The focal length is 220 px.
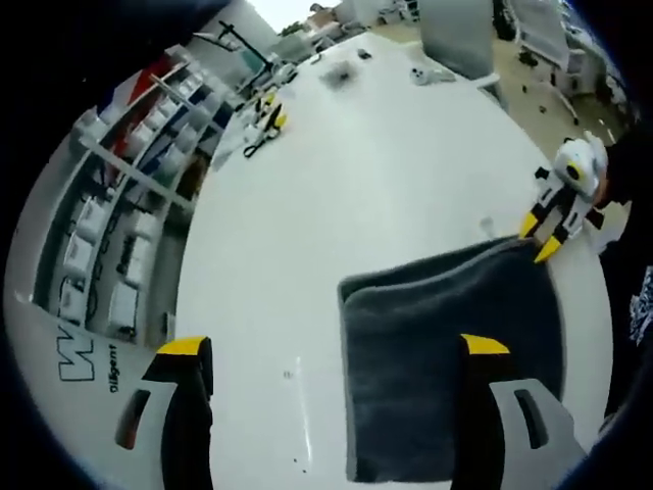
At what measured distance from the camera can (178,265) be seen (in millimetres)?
2092

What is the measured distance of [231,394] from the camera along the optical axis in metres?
0.389

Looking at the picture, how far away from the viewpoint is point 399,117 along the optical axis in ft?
1.436

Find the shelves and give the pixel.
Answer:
(122, 203)

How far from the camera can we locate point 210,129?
2.845m

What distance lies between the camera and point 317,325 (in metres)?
0.354

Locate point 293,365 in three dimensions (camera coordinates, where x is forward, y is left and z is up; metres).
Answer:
(0.346, 0.067, -0.224)

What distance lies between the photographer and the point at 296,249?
17.47 inches

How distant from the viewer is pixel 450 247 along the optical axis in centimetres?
28.9

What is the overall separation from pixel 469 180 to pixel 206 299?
721mm

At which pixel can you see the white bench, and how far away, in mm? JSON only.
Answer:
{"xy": [379, 174], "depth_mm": 407}

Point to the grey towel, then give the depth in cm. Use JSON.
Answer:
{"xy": [448, 357], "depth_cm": 22.3}

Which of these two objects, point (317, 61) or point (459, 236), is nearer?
point (459, 236)

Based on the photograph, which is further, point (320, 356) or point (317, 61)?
point (317, 61)

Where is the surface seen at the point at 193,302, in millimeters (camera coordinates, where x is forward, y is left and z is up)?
(606, 461, -201)

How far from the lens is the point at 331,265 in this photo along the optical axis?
1.267 feet

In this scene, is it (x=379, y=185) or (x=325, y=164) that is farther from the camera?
(x=325, y=164)

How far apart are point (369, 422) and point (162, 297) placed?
2450mm

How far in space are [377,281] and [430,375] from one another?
0.525ft

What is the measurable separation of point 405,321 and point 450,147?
328mm
